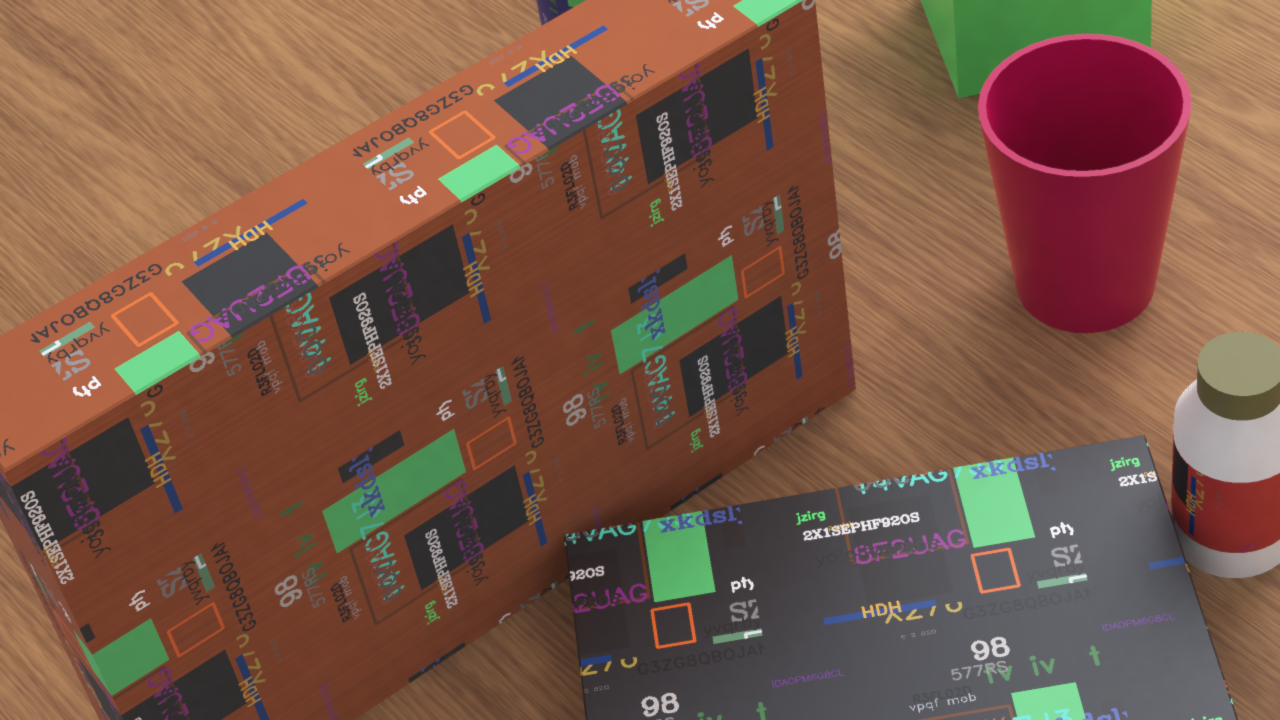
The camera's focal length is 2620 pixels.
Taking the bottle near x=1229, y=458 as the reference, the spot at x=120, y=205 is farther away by 26.4 centimetres.
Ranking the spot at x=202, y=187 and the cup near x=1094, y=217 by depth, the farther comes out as the spot at x=202, y=187.
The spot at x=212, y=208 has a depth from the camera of 116.9 centimetres.
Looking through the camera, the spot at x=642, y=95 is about 87.2 centimetres away.
